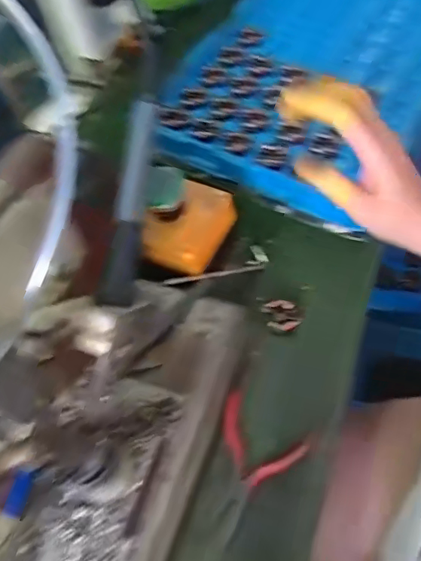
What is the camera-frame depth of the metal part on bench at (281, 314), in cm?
46.2
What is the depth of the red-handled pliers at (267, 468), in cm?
40.2
